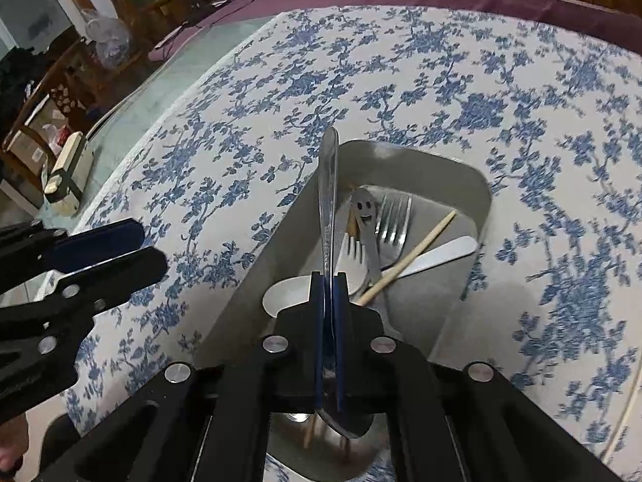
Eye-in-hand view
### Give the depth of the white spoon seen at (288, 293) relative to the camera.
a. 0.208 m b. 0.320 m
a

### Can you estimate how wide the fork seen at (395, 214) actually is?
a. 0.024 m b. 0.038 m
a

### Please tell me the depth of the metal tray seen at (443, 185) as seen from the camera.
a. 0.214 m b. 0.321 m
a

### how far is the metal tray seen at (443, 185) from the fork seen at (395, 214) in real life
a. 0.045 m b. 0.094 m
a

